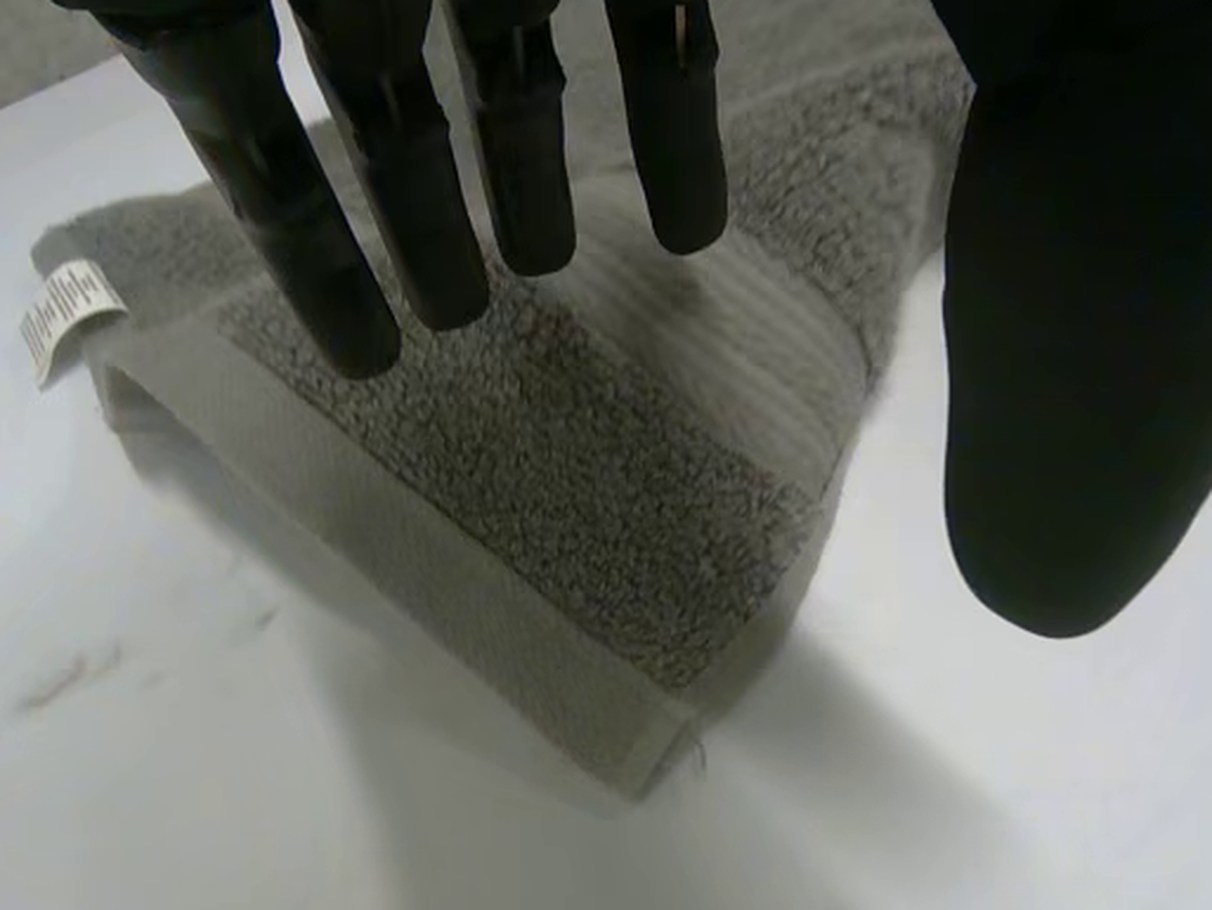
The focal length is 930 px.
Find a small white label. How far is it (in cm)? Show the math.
Location: (74, 291)
Edges: (27, 346), (105, 277)
Size in the image = √((105 − 27)² + (346 − 277)²) = 104 px
True size ≈ 3.8 cm
Depth = focal length × true size / size in the image = 930 × 3.8 / 104 = 34.0 cm
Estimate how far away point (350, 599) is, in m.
0.216
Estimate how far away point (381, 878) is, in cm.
17.5
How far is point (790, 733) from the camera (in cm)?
18.8
